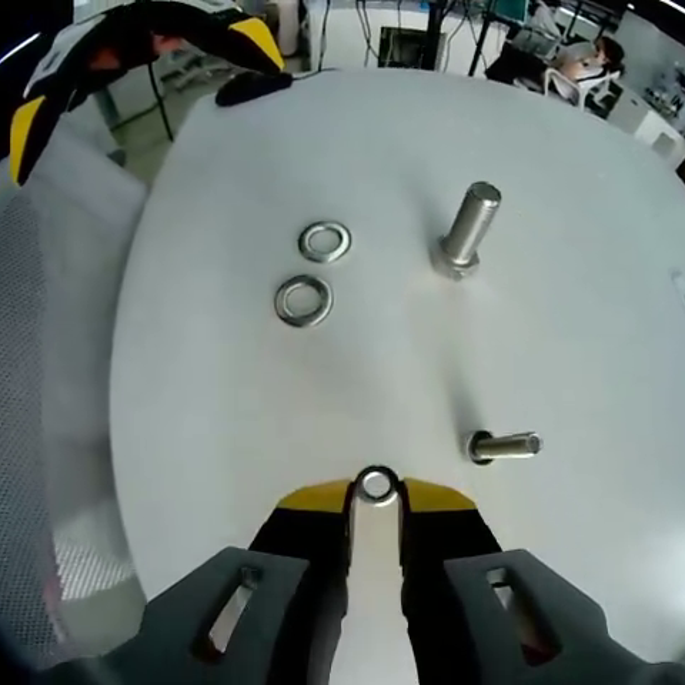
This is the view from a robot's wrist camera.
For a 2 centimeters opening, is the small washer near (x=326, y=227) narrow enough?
no
